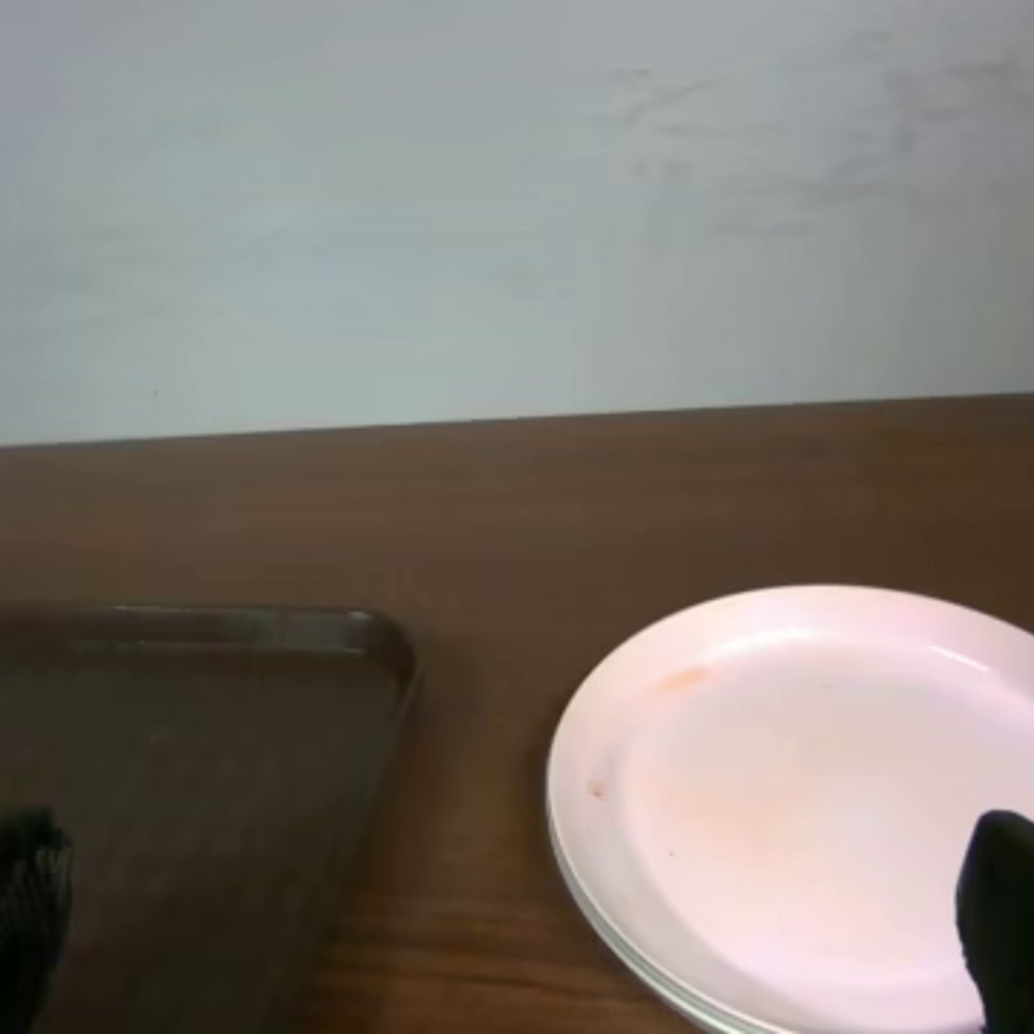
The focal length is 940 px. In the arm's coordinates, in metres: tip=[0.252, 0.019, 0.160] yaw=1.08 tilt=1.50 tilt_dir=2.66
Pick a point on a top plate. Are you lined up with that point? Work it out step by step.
Top plate: pixel (877, 791)
Where the gripper would land if lowered vertically: below the picture
Offset right in the picture ≈ 0.105 m
Offset up in the picture ≈ 0.164 m
Picture right, in the arm's axes = (cos(yaw), sin(yaw)) = (cos(1.08), sin(1.08)) = (0.471, 0.882)
Picture up, in the arm's axes = (-sin(yaw), cos(yaw)) = (-0.882, 0.471)
Move = offset right · picture right + offset up · picture up = 0.105 · (0.471, 0.882) + 0.164 · (-0.882, 0.471) = (-0.095, 0.170) m
Target = tip + move = (0.252, 0.019) + (-0.095, 0.170) = (0.157, 0.189) m
Length of the move = √((-0.095)² + 0.170²) = 0.195 m
Lined up (within 0.02 m)? 0.195 ≥ 0.02, so no
